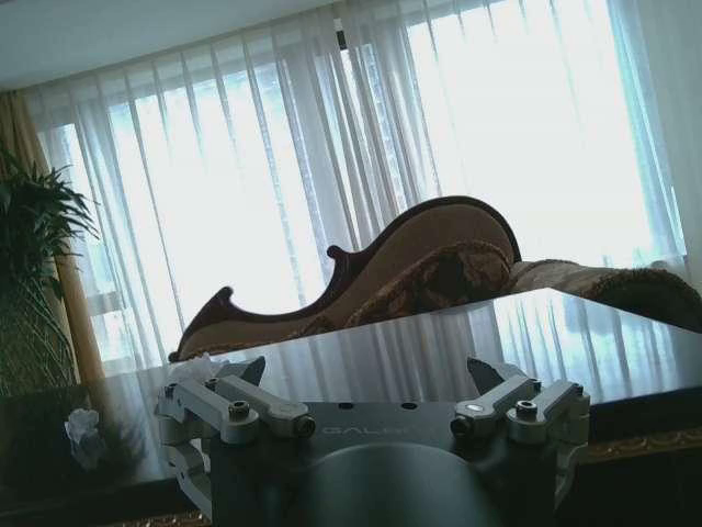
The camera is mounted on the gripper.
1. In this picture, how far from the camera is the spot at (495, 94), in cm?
The spot at (495, 94) sits about 248.1 centimeters away.
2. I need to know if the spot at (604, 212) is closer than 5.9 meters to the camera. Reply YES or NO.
YES
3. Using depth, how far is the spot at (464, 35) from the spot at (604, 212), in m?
1.305 meters or so.
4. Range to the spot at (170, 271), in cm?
Depth: 264.7 centimeters.
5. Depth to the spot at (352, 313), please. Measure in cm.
Close to 184.1 centimeters.
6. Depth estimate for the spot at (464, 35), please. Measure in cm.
Approximately 248.0 centimeters.
